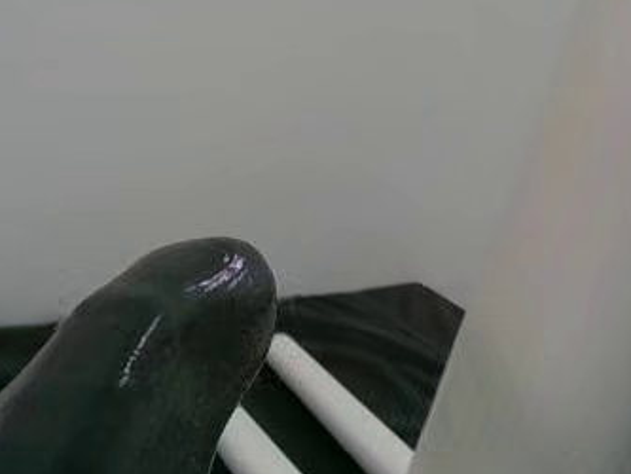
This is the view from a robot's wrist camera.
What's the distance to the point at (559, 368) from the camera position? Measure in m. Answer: around 0.089 meters
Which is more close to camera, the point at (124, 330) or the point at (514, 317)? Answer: the point at (124, 330)
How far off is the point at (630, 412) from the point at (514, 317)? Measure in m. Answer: around 0.018 meters
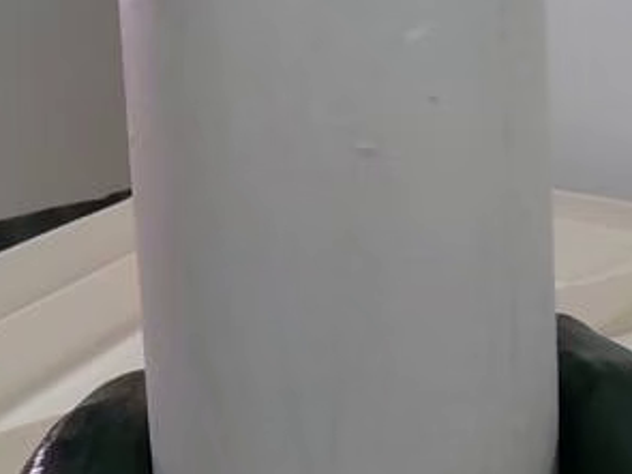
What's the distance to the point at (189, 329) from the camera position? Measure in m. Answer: around 0.067 meters
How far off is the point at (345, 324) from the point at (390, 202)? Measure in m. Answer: around 0.009 meters
